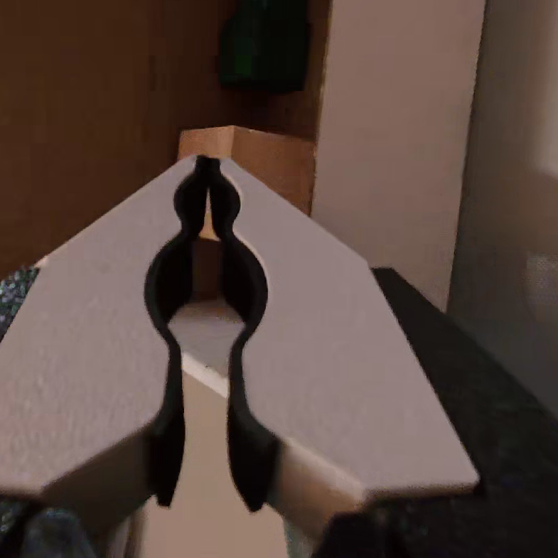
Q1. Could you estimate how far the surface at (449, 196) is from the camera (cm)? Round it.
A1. approximately 15 cm

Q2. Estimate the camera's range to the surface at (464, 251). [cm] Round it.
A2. approximately 16 cm

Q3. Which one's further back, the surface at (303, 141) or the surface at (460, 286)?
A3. the surface at (303, 141)

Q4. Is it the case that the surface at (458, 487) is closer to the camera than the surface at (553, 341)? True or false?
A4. true

